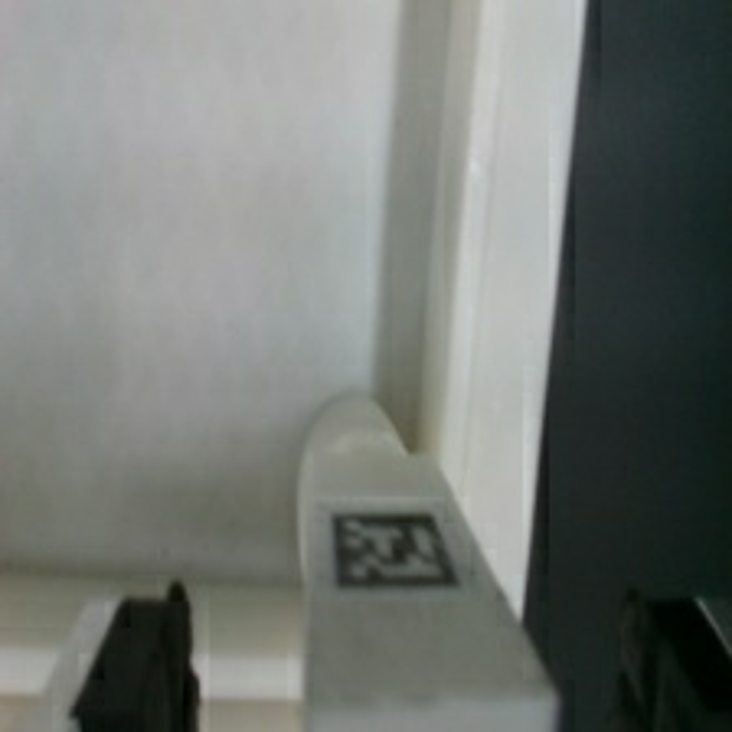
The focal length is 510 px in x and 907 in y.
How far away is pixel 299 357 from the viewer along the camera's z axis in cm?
15.1

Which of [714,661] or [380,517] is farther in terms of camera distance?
[380,517]

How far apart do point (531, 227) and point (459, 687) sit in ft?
0.264

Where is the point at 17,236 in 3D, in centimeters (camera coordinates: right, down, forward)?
(-9.2, -1.8, 13.5)

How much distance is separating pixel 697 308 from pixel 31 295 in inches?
8.06

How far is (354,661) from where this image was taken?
0.073m

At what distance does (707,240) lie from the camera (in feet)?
0.570

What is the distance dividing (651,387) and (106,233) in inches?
6.80

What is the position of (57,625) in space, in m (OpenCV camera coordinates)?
(-0.079, 0.037, 0.130)

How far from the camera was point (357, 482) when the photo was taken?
11.2cm

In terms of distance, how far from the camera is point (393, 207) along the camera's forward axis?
5.96 inches

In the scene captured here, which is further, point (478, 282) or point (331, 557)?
point (478, 282)

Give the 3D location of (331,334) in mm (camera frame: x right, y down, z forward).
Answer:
(-12, -4, 152)

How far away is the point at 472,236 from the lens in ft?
0.424

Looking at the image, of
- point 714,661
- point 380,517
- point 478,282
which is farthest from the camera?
point 478,282

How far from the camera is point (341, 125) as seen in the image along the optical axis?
147 millimetres

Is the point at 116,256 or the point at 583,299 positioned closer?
the point at 116,256

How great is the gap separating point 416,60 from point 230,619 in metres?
0.102

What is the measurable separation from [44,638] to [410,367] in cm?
10.4

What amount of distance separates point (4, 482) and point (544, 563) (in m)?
0.164

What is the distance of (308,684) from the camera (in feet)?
0.231

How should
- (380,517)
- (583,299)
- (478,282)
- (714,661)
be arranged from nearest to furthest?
(714,661) → (380,517) → (478,282) → (583,299)

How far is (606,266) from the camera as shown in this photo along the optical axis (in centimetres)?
16.9
